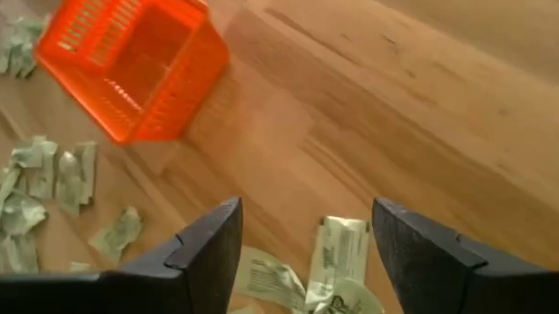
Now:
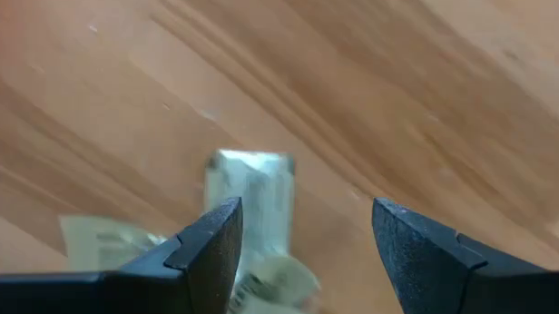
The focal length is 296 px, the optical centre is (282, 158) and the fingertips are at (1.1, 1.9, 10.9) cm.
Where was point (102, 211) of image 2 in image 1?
[258, 246]
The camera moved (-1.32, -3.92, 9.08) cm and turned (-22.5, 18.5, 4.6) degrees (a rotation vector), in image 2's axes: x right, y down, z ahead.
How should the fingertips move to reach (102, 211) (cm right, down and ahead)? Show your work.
In image 1: (258, 246)
Lens distortion: small
Without the rotation = (258, 246) rotated by (22.5, -18.5, -4.6) degrees = (160, 134)
Shift in y = 134 - 211 = -77 px
Pixels from centre = 134 - 158 = -24 px
Depth = (focal length * move down - pixels from centre * move ahead) / shift = (296 * (-3.92) - (-24) * 9.08) / (-77) = (-1160.32 - (-217.92)) / (-77) = -942.4 / (-77) = 12.2 cm
Right of the camera = (x - centre x) * depth / focal length = (102 - 282) * 12.2 / 296 = -7.4 cm
Down from the camera = (y - centre y) * depth / focal length = (211 - 158) * 12.2 / 296 = 2.2 cm
From the fingertips = (right, down, depth) - fingertips = (-7.4, 2.2, 12.2) - (1.1, 1.9, 10.9) = (-8.5, 0.3, 1.3) cm
Between the fingers? no
